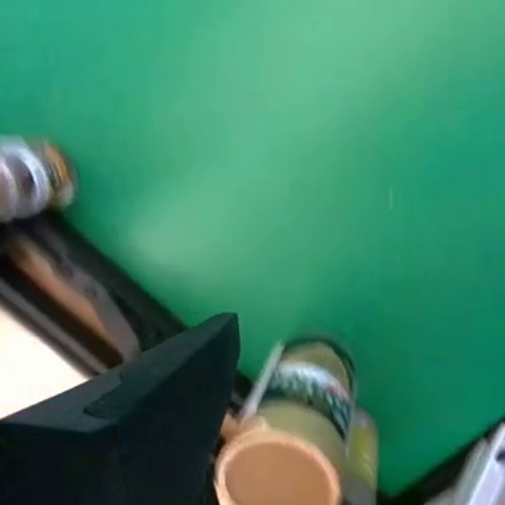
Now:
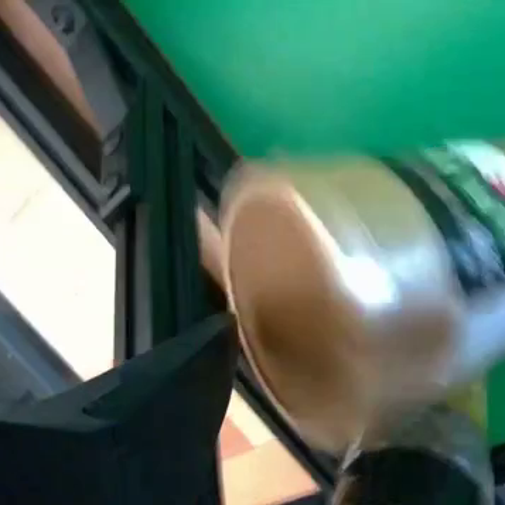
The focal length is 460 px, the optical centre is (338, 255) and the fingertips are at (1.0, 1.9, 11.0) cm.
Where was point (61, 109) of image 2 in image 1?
[85, 333]
